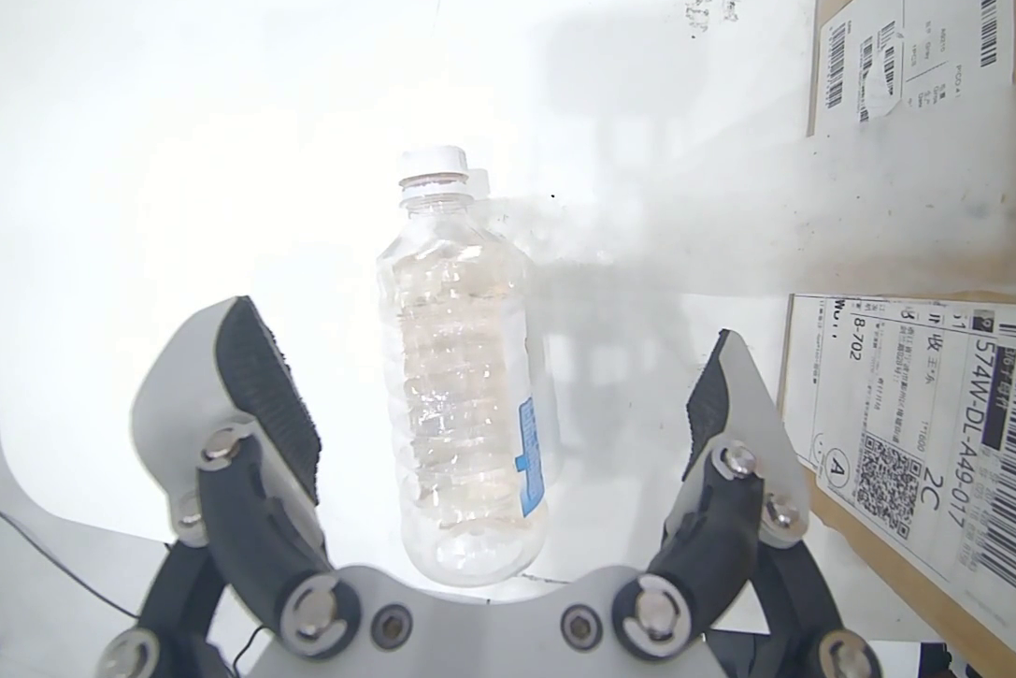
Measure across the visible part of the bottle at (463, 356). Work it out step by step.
Real size ≈ 18.0 cm
Opposite edges: (441, 146), (488, 585)
Size in the image = √((488 − 441)² + (585 − 146)²) = 442 px
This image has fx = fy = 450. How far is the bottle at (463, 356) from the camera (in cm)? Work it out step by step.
Distance = focal length × real size ÷ size in the image = 450 × 18.0 ÷ 442 = 18.3 cm
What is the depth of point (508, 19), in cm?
20.9
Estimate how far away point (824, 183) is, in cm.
18.7
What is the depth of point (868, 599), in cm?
22.8
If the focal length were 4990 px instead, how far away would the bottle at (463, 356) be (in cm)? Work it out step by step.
Distance = focal length × real size ÷ size in the image = 4990 × 18.0 ÷ 442 = 203.2 cm
